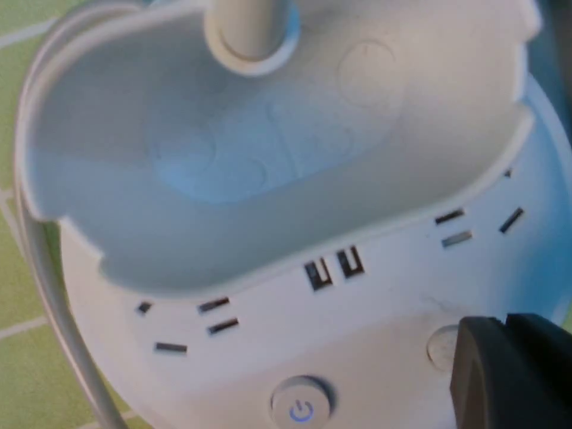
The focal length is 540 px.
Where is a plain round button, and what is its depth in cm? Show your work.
Location: (440, 347)
Opposite edges: (437, 369), (444, 326)
Apparent size = sqrt((444 - 437)^2 + (369 - 326)^2) = 44 px
True size: about 1.2 cm
Distance from the camera = focal length * true size / apparent size = 540 * 1.2 / 44 = 14.7 cm
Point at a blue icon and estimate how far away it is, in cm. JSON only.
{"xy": [301, 408], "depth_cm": 14.1}
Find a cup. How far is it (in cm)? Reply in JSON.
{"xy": [247, 179], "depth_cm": 13.2}
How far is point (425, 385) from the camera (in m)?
0.14
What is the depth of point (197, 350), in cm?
13.8
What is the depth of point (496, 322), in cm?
11.1
